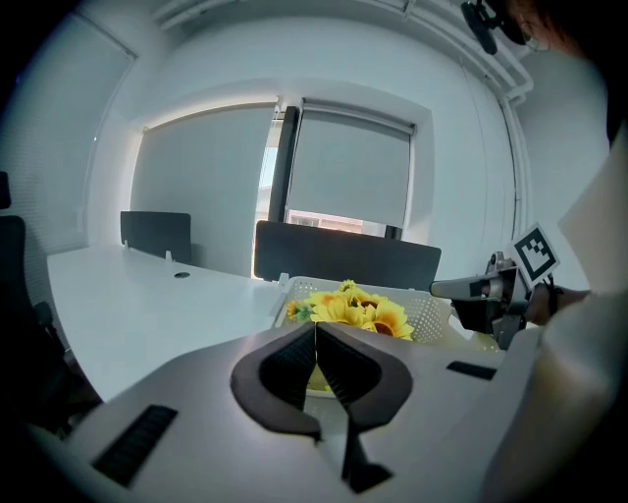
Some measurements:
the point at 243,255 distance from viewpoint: 76 centimeters
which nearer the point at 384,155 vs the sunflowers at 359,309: the sunflowers at 359,309
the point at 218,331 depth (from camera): 29 centimeters
